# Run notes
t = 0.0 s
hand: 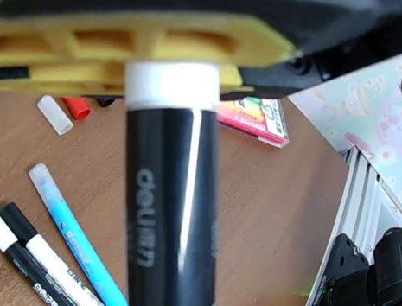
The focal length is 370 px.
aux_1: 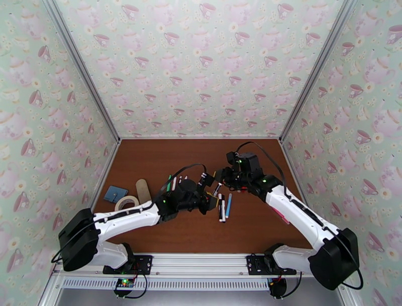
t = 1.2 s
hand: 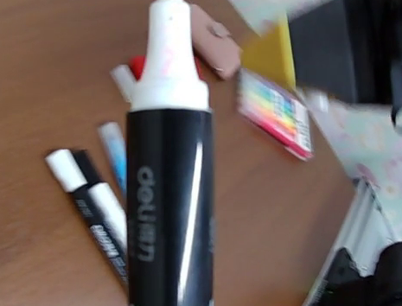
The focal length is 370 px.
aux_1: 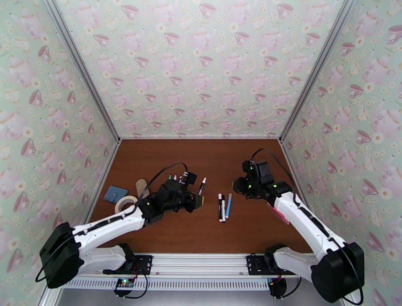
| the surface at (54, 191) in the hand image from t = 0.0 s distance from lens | 26 centimetres |
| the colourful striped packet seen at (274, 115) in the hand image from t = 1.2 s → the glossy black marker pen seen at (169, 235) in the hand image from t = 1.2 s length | 45 centimetres |
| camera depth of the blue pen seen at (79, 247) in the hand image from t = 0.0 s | 25 centimetres |
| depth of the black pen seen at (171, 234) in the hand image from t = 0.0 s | 5 centimetres |
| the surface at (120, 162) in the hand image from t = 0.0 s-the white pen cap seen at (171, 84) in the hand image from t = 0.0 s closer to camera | The white pen cap seen at (171, 84) in the hand image from t = 0.0 s |
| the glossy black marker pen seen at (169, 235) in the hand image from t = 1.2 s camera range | 5 centimetres |
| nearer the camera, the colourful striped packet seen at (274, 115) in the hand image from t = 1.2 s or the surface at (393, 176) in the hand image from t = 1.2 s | The colourful striped packet seen at (274, 115) in the hand image from t = 1.2 s |
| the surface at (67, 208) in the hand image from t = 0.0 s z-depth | 26 centimetres |
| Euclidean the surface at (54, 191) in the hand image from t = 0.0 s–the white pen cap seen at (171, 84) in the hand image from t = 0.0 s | 24 centimetres |
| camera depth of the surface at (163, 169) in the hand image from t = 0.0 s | 5 centimetres |
